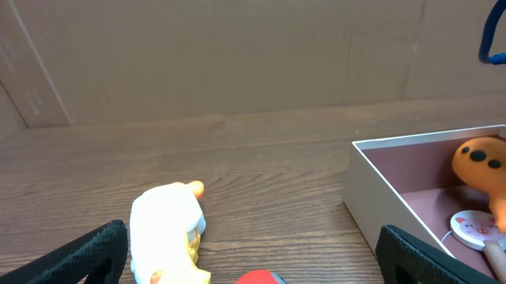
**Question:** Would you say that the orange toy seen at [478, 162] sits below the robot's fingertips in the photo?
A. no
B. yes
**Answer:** A

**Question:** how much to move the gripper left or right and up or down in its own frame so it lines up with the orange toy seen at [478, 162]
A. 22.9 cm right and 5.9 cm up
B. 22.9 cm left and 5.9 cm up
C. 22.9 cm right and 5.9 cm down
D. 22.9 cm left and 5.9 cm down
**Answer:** C

